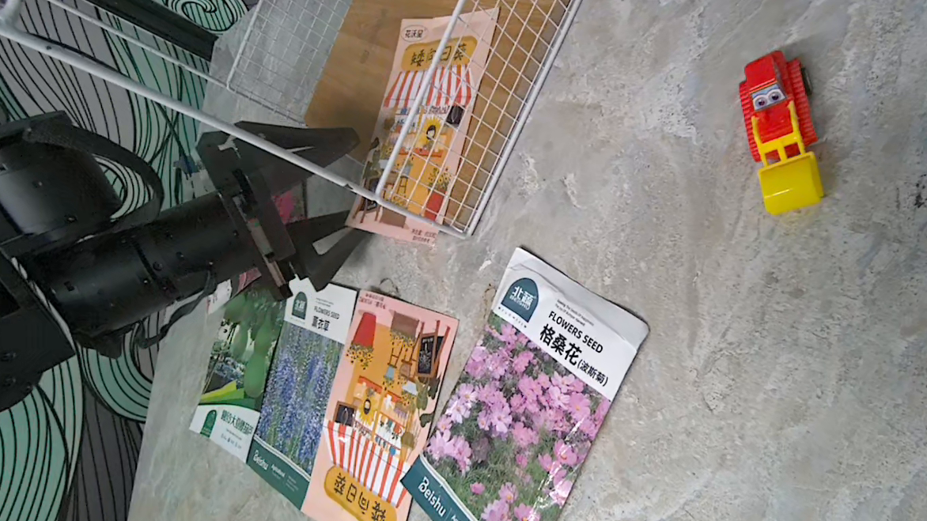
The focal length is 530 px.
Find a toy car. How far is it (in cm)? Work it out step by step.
Pixel: (773, 89)
Edge pixels: (748, 138), (813, 125)
Apparent size = √((813 − 748)² + (138 − 125)²) = 66 px
Physical size ≈ 2.9 cm
Distance = focal length × physical size / apparent size = 530 × 2.9 / 66 = 23.3 cm
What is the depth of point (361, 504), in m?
0.393
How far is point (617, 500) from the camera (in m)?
0.280
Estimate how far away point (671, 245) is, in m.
0.289
